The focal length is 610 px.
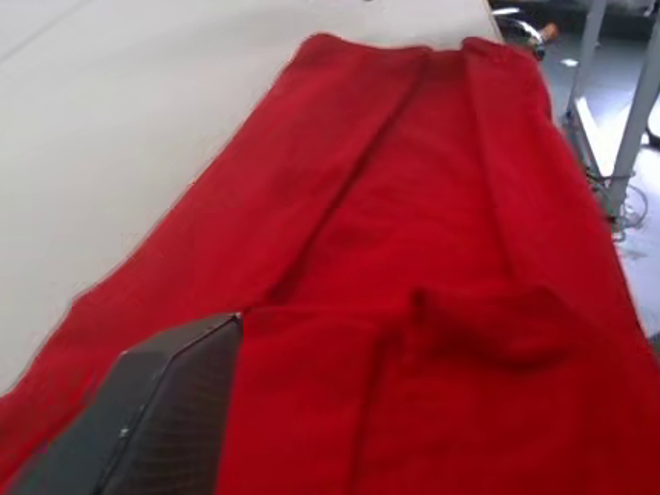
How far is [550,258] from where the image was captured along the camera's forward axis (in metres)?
0.259

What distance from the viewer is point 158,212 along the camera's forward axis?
13.01 inches

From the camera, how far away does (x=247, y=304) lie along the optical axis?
245 millimetres

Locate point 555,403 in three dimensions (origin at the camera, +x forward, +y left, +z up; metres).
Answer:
(0.195, -0.076, -0.053)

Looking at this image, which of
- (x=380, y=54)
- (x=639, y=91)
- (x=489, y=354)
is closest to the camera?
(x=489, y=354)

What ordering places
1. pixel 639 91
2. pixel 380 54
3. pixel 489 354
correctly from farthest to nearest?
pixel 639 91
pixel 380 54
pixel 489 354

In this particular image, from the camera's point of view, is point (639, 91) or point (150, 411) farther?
point (639, 91)

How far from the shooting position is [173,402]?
7.2 cm

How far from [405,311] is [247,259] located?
78 mm

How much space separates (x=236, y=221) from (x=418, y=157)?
112 millimetres

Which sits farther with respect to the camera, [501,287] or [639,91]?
[639,91]

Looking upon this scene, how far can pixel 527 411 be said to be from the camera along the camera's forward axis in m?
0.195

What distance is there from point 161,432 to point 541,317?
185 mm

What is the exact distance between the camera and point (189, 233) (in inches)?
11.79

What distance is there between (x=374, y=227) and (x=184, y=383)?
219mm

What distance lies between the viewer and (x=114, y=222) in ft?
1.067

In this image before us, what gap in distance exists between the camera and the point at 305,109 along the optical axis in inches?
15.84

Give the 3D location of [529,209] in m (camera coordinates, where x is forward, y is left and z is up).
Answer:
(0.290, -0.098, 0.019)

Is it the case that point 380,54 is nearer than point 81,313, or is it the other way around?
point 81,313

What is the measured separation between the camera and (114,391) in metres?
0.071

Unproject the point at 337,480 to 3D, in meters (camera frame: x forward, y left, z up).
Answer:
(0.178, -0.002, -0.070)

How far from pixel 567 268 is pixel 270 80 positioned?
296 mm

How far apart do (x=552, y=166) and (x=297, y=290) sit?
163 millimetres
